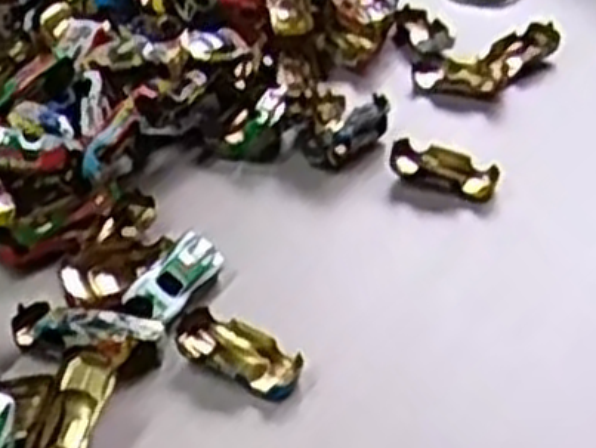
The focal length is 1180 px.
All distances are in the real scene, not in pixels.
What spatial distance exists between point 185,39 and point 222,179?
0.092m

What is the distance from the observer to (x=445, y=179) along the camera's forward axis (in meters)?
0.685

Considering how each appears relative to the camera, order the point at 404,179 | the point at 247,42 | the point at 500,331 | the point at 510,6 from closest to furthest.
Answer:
the point at 500,331, the point at 404,179, the point at 247,42, the point at 510,6

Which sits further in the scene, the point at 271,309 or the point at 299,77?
the point at 299,77

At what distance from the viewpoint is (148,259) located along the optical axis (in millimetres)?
618

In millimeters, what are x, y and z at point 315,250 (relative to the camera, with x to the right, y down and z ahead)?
(9, 14, 632)

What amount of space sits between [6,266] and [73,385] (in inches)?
4.81

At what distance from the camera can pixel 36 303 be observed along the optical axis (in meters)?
0.588

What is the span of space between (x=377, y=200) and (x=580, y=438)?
20.4cm

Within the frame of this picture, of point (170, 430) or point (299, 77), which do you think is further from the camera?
point (299, 77)

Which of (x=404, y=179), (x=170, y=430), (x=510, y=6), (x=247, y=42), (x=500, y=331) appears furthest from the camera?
(x=510, y=6)

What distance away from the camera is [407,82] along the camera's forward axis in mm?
784

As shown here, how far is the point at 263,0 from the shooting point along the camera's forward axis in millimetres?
789

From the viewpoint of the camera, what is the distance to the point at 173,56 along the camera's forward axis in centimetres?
69.3

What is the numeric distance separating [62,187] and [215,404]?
0.189m

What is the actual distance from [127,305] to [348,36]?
0.302m

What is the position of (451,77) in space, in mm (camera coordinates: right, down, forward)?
(103, -98, 793)

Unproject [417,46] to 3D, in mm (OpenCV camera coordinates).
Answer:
(81, -121, 802)

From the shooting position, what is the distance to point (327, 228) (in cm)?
65.6

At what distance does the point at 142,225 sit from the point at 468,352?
0.652 ft

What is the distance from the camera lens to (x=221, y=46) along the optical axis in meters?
0.729

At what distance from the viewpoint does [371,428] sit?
20.95 inches

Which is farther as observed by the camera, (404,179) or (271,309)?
(404,179)
